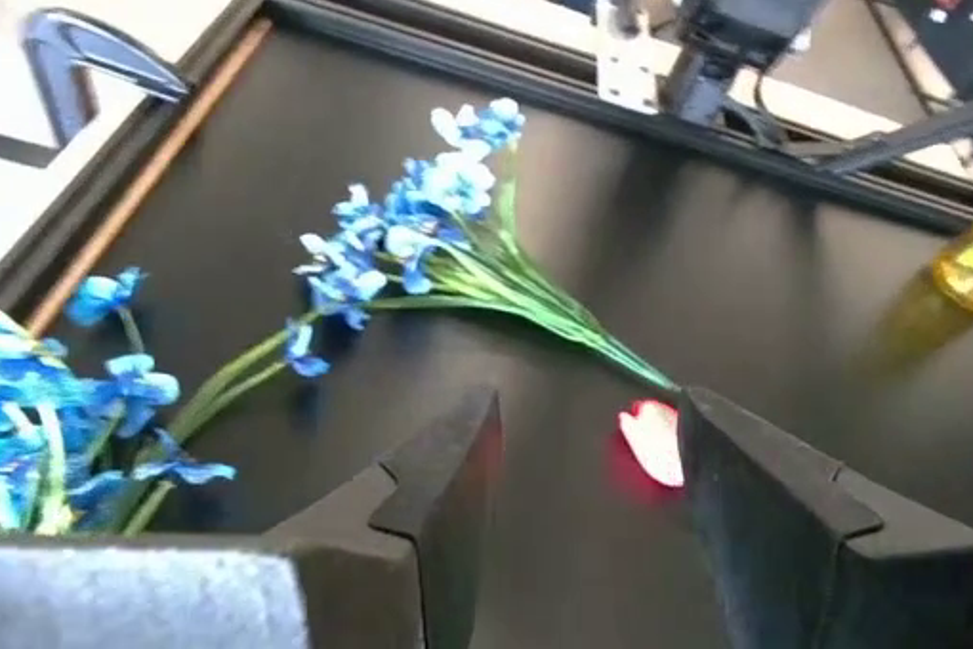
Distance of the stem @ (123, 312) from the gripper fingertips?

29 centimeters.

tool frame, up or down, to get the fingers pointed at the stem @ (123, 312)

Down.

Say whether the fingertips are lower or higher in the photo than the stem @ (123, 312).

Lower.

